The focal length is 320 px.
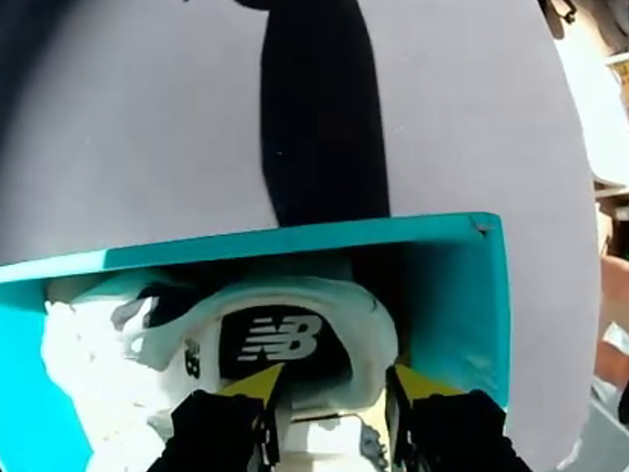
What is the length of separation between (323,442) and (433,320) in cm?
12.7

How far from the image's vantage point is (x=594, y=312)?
0.249 metres

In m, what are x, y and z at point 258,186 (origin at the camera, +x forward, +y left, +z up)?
(0.251, 0.045, 0.039)

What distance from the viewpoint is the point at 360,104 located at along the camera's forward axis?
25.2cm

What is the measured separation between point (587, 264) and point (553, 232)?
6.5 cm

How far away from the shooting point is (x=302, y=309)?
0.653ft

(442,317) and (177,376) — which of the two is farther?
(442,317)

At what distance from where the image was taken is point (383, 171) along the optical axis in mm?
251

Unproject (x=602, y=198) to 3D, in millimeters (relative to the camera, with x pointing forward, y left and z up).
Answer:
(1004, -1275, 180)

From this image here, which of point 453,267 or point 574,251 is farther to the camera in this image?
point 574,251

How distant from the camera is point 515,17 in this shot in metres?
0.252

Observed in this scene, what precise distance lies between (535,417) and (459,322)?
0.251m

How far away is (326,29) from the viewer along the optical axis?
25.3 centimetres

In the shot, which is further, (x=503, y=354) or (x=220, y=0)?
(x=220, y=0)

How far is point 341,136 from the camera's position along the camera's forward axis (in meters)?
0.251

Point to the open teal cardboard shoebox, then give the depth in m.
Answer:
(454, 305), 0.150 m

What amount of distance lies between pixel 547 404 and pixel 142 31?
594 mm

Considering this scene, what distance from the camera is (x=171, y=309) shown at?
0.574ft
